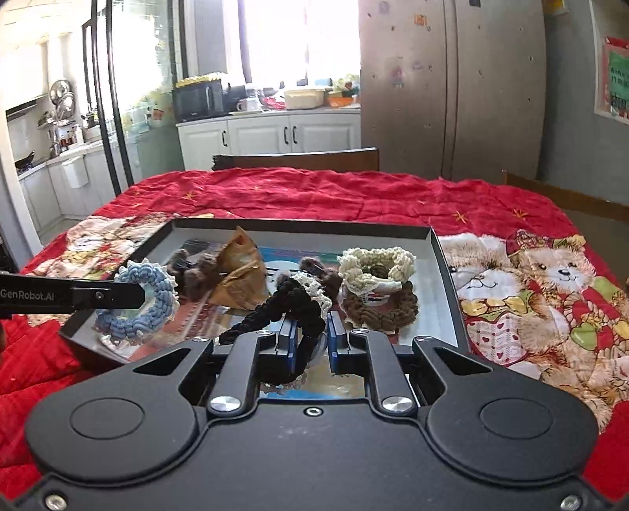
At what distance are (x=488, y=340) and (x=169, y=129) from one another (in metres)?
2.419

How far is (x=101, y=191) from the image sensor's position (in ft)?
7.163

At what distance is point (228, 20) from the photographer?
1.716 meters

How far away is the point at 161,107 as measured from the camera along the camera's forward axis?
1.843 metres

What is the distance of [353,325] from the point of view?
0.221 meters

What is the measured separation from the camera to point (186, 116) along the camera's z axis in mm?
1870

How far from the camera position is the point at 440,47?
96.1 cm

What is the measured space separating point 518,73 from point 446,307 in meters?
1.351

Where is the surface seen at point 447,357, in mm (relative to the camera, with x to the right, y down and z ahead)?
(40, 33, 77)

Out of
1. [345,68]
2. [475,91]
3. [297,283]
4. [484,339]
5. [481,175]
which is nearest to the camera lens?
[297,283]

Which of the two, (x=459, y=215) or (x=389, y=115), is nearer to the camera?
(x=459, y=215)

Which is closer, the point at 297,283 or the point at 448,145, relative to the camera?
the point at 297,283

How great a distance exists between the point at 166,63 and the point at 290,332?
98.33 inches

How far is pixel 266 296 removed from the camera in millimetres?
255

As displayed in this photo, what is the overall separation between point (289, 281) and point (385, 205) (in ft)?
1.071

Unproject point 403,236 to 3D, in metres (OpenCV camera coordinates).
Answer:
(0.097, -0.013, 0.305)

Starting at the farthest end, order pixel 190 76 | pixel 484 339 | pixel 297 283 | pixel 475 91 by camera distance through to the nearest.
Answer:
pixel 190 76
pixel 475 91
pixel 484 339
pixel 297 283

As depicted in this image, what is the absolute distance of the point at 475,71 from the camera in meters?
0.969

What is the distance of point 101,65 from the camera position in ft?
3.897

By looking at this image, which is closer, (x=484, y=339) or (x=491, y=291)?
(x=484, y=339)

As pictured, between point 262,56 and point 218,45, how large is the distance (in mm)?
385

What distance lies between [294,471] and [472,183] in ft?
1.867

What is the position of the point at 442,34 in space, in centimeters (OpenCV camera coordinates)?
(55.7, -92.2, 92.5)
